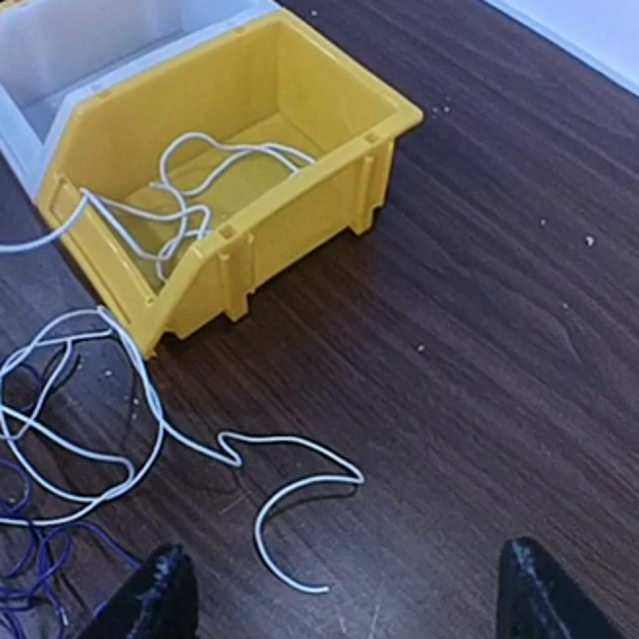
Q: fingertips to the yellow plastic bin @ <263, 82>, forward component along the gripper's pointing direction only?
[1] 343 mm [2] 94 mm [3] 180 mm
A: [1]
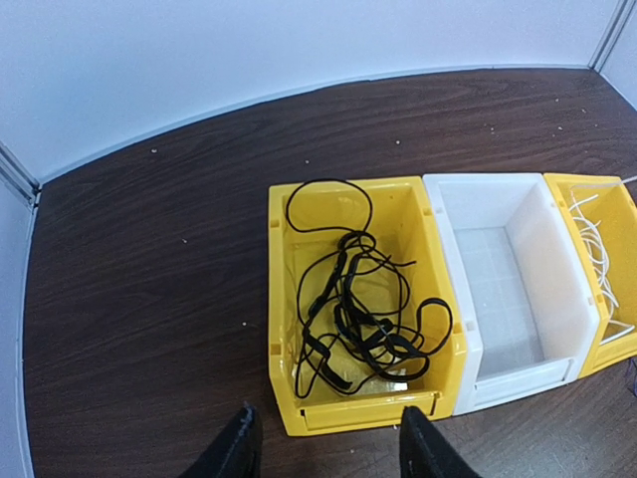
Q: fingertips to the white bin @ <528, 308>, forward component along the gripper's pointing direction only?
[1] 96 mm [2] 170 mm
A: [2]
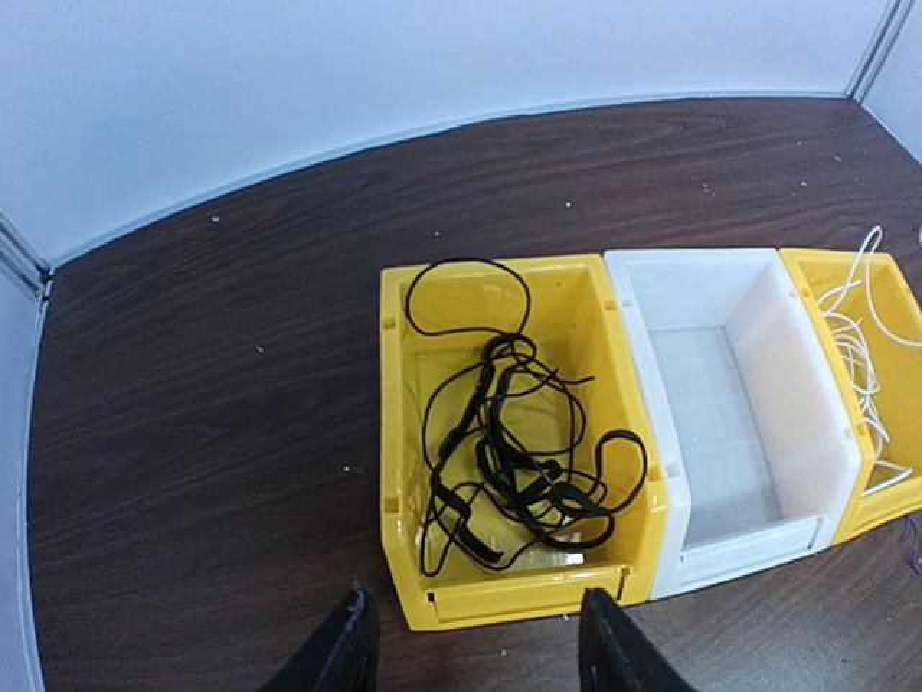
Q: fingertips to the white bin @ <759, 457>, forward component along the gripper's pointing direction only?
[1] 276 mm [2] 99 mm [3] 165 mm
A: [3]
